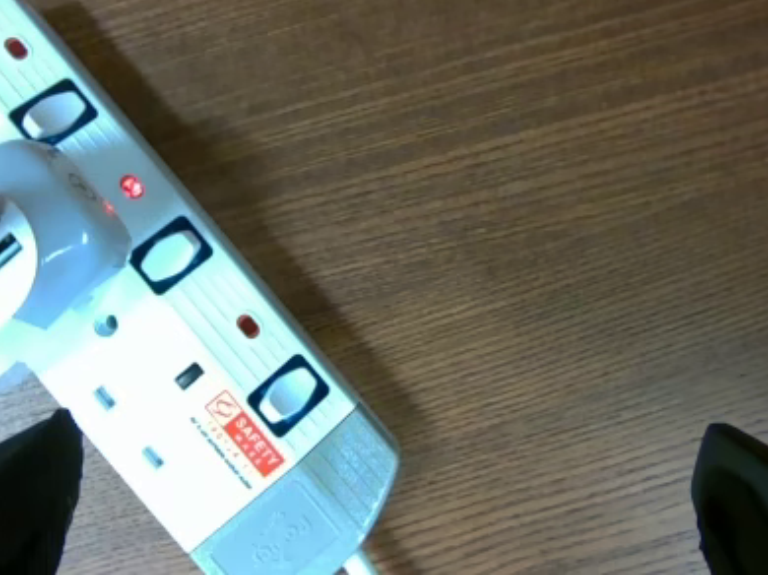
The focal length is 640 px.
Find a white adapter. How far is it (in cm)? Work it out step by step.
Pixel: (243, 440)
Edges: (36, 371), (213, 223)
Span in pixels = √((213 - 36)² + (371 - 223)²) = 231 px
True span ≈ 6.6 cm
Depth = focal length × true span / span in pixels = 640 × 6.6 / 231 = 18.3 cm
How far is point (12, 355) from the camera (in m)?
0.159
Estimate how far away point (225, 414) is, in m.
0.185
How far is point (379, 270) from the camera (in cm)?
21.2
